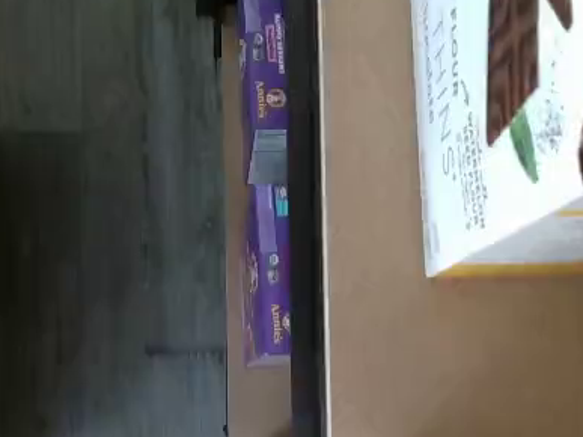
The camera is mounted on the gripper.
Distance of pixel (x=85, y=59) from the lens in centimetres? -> Pixel (x=85, y=59) sits about 103.6 centimeters away.
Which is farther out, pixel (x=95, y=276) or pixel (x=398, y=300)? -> That's pixel (x=95, y=276).
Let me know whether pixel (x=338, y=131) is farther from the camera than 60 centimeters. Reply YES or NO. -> NO
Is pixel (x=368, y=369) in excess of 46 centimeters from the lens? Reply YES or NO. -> NO
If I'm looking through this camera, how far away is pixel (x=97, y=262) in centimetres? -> It's roughly 99.1 centimeters from the lens.
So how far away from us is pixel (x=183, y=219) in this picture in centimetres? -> Its depth is about 101.2 centimeters.
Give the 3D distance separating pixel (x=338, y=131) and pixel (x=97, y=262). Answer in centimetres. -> They're about 75.4 centimeters apart.
